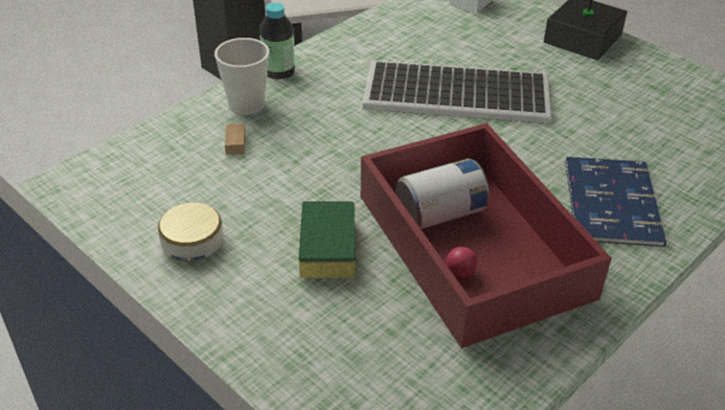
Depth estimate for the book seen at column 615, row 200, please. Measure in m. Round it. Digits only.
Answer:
1.2
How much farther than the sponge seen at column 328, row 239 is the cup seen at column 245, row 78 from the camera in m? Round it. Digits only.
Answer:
0.2
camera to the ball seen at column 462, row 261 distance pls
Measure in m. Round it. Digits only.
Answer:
1.1
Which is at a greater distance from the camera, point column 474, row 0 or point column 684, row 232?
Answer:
point column 474, row 0
